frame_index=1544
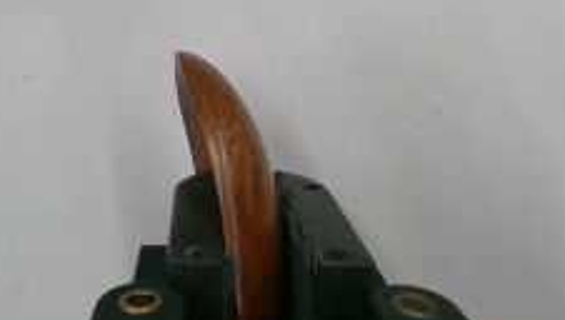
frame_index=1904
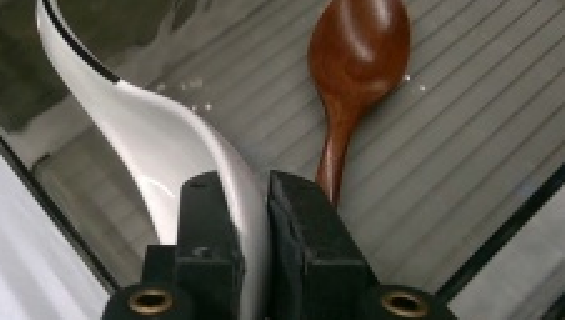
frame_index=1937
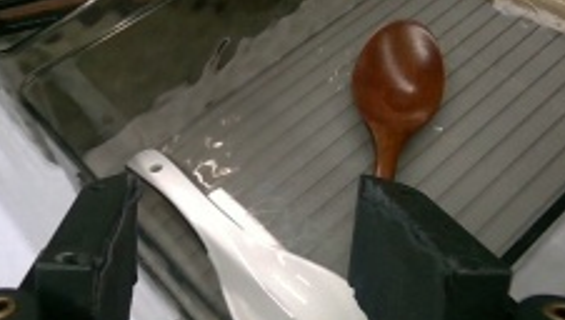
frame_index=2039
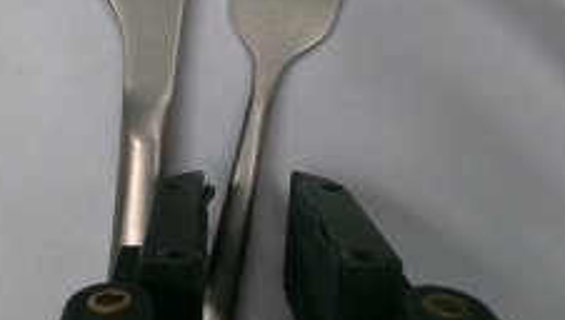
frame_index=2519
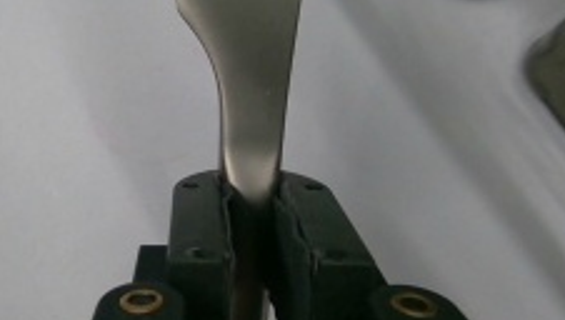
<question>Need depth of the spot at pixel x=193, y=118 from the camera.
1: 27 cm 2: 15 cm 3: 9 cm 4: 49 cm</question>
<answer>2</answer>
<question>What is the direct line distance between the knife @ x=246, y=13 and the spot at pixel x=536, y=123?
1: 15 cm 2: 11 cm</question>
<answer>2</answer>
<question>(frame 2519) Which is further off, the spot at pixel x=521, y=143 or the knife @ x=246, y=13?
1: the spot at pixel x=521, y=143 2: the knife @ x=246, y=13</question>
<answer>1</answer>
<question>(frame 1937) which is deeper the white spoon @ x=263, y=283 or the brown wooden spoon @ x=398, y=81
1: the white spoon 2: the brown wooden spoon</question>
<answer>2</answer>
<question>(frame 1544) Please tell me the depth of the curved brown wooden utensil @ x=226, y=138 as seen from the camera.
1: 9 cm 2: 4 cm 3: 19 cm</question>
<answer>1</answer>
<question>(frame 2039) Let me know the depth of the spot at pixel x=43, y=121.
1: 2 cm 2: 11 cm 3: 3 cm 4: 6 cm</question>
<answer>2</answer>
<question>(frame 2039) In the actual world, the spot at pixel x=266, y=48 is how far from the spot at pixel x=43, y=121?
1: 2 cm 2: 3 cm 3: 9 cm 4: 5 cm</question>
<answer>4</answer>
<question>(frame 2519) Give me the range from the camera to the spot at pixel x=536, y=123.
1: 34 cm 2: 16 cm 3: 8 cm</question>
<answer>2</answer>
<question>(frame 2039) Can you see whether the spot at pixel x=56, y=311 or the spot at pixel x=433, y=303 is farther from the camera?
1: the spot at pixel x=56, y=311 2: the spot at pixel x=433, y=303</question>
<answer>1</answer>
